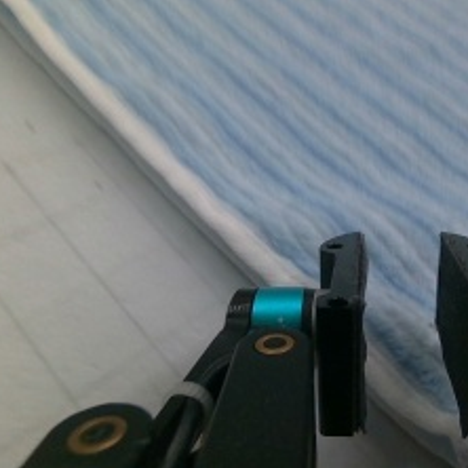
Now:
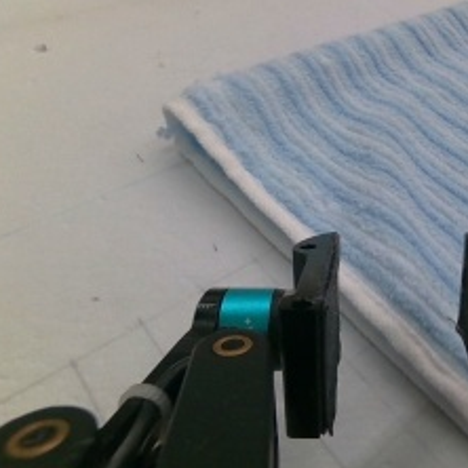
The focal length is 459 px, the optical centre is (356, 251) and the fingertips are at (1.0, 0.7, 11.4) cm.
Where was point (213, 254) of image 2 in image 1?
[30, 135]
